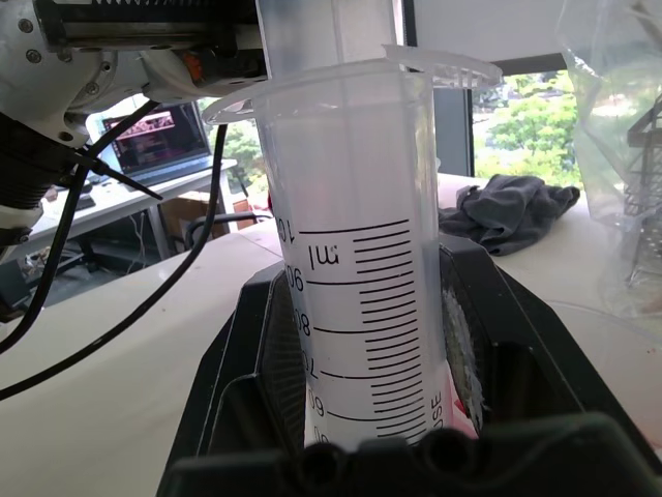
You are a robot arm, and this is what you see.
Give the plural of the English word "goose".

Geese

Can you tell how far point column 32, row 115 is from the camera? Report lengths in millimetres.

186

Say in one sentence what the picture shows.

A black gripper holds a large translucent plastic syringe with millilitre markings above a pale table, with a robot arm and a laptop in the background.

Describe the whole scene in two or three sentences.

A large translucent syringe with black graduation marks sits between the black jaws of a gripper, over a pale tabletop. To the left are part of a white and black robot arm, dark cables and an open laptop on another table. A crumpled grey cloth and a clear plastic bag are on the right, with green trees visible through the windows.

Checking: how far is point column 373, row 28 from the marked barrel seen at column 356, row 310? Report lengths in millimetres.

53

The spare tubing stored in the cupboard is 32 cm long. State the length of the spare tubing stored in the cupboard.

32 cm

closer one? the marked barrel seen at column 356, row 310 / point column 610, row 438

point column 610, row 438

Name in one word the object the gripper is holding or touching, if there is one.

Syringe

